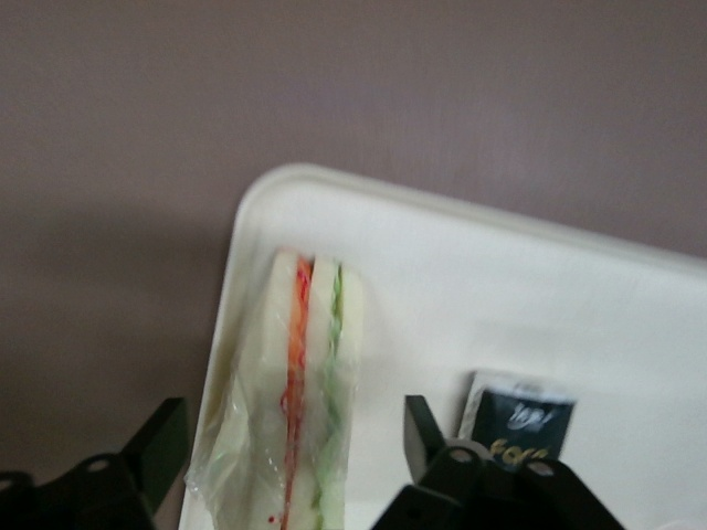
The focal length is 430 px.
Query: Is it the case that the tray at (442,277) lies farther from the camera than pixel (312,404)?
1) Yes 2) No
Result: 1
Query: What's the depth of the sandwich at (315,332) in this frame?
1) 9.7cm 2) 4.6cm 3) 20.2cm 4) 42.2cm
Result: 3
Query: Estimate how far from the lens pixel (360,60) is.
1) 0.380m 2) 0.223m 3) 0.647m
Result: 2
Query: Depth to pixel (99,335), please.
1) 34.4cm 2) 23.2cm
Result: 2
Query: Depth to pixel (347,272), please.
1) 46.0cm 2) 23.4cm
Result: 2
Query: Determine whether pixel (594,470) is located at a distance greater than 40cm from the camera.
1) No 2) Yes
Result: 1
